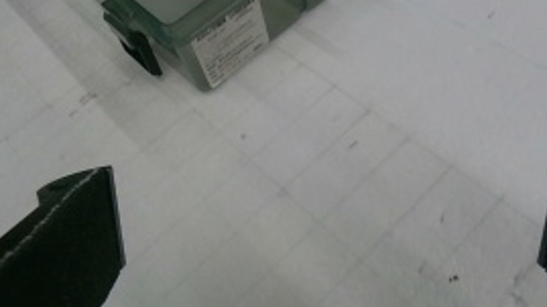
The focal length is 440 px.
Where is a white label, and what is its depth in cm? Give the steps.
Position in the image: (230, 41)
Opposite edges: (202, 64), (261, 17)
Size in the image = sqrt((261 - 202)**2 + (64 - 17)**2) = 75 px
True size ~ 3.2 cm
Depth = focal length * true size / size in the image = 440 * 3.2 / 75 = 18.8 cm
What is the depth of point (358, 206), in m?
0.16
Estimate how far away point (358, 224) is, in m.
0.15
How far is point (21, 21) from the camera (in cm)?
25.1
